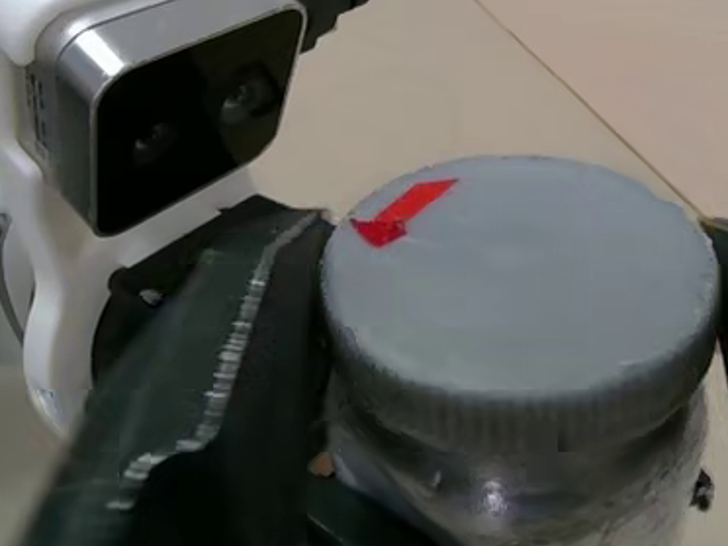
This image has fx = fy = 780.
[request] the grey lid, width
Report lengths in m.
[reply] 0.042 m
